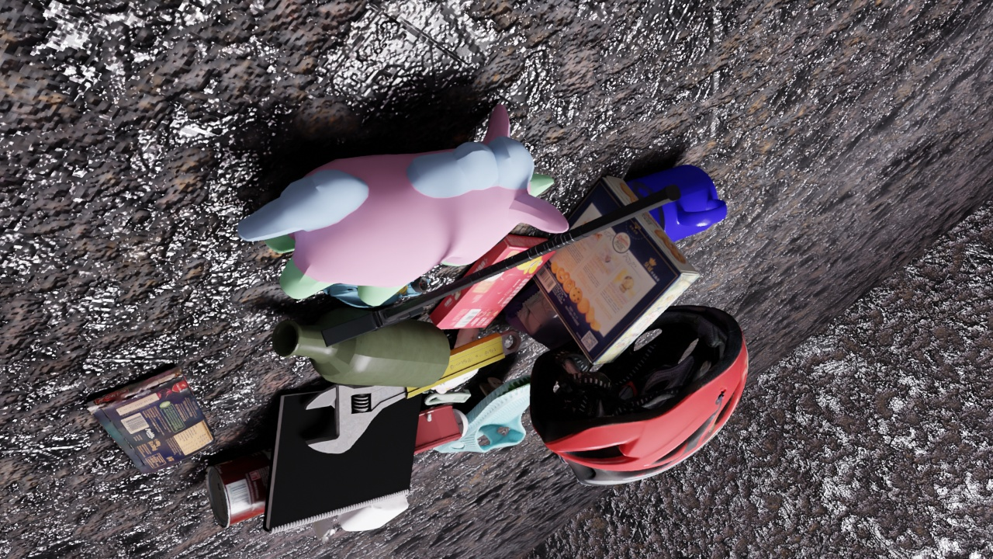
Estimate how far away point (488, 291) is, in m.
0.77
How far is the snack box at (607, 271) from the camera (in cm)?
76.1
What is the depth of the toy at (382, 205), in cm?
51.8
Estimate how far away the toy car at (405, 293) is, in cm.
62.9
